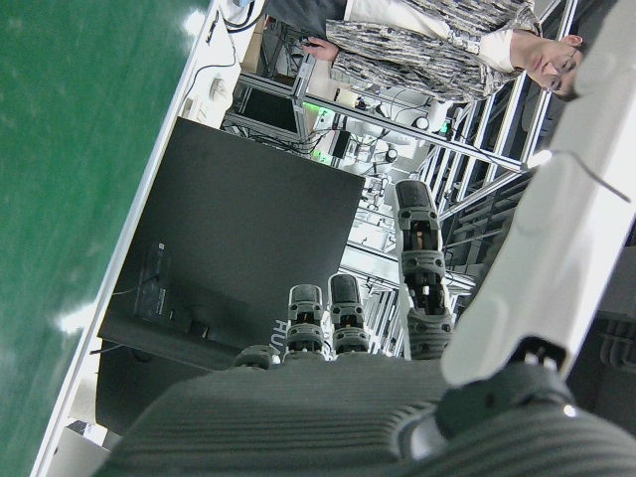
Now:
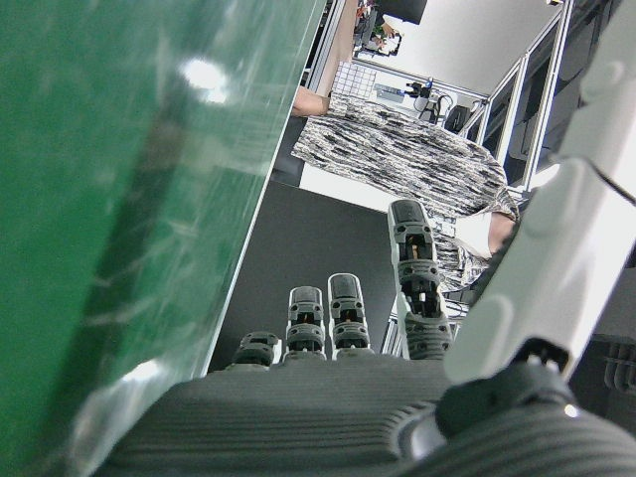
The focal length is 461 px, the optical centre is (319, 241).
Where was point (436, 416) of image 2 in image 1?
on the gripper
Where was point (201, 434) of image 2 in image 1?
on the gripper
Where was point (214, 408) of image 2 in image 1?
on the gripper
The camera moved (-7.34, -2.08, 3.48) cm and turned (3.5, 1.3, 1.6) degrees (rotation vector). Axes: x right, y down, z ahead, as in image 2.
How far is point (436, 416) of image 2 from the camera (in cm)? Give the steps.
In image 1: it moves with the camera, so can't triangulate
Depth: about 7.5 cm
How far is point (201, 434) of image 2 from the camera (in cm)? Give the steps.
In image 1: it moves with the camera, so can't triangulate
Depth: about 7.5 cm
